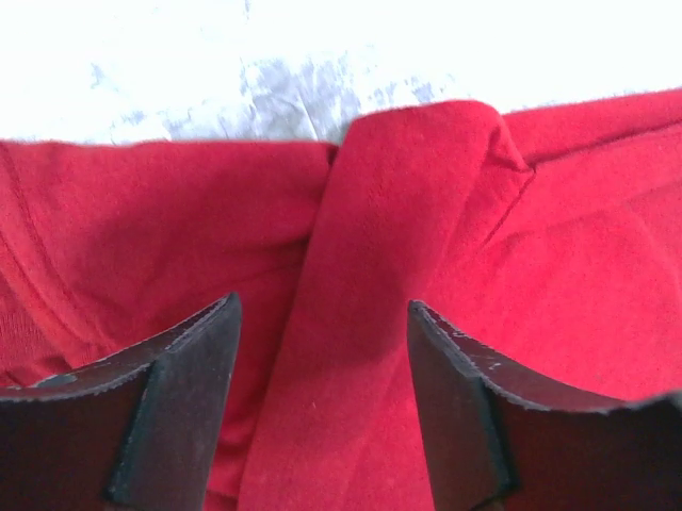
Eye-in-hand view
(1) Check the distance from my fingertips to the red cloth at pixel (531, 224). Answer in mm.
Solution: ~115 mm.
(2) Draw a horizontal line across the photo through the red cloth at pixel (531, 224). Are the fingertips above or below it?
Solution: Below.
